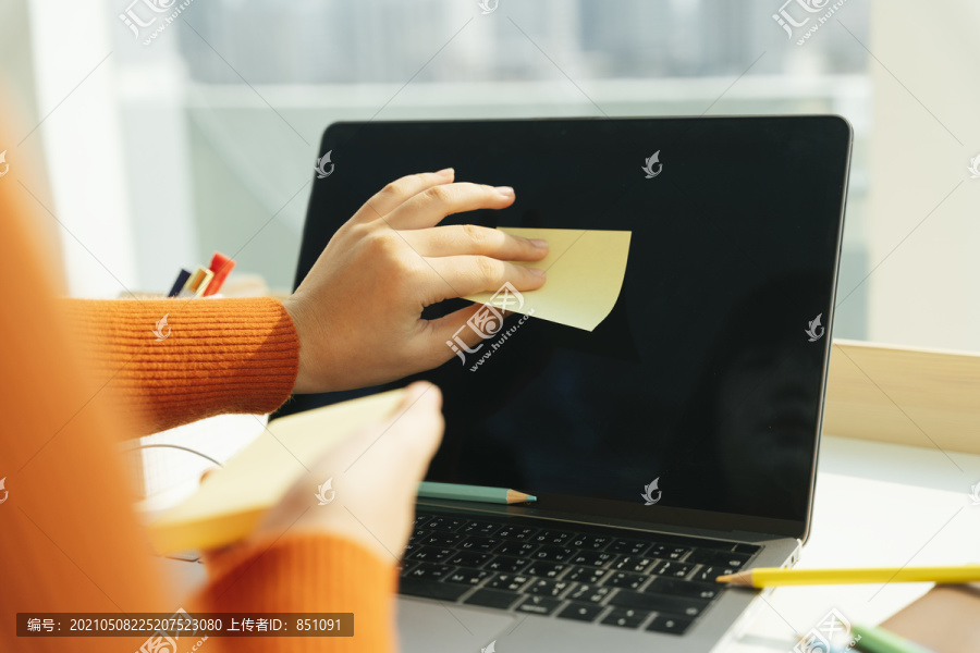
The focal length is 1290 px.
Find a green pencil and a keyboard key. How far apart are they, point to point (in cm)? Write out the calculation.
Green pencil: at (472, 493), depth ~ 74.1 cm
Keyboard key: at (659, 603), depth ~ 59.4 cm
Offset in the image plane ~ 9.3 cm
Depth offset = 74.1 - 59.4 = 14.7 cm
Distance = sqrt(offset in the image plane**2 + depth offset**2) = sqrt(9.3**2 + 14.7**2) = 17.4 cm
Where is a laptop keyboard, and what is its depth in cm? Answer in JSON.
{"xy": [568, 569], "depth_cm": 63.5}
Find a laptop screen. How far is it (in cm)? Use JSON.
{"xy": [668, 325], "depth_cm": 72.0}
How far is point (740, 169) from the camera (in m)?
0.719
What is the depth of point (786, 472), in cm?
67.6
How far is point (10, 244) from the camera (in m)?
0.416
